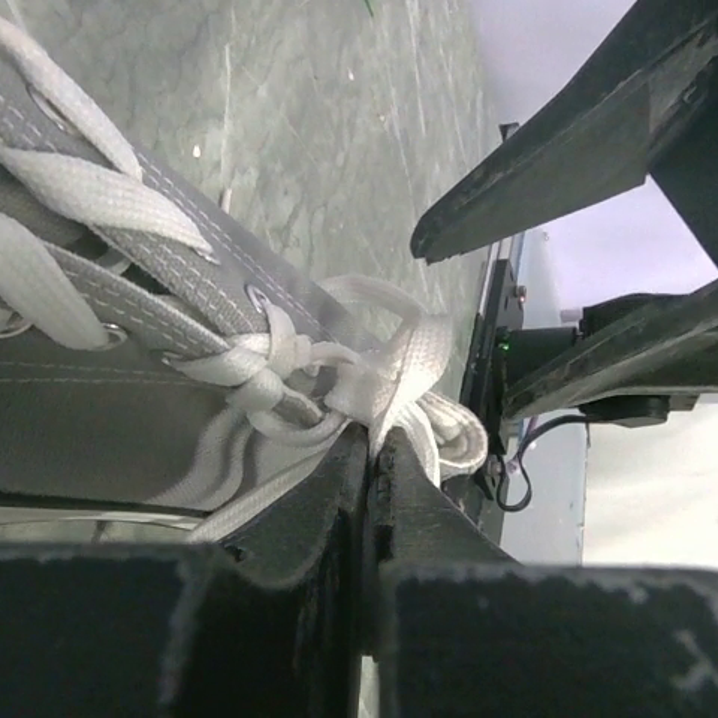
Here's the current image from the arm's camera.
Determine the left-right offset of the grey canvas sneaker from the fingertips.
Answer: Just about 5.5 cm to the left.
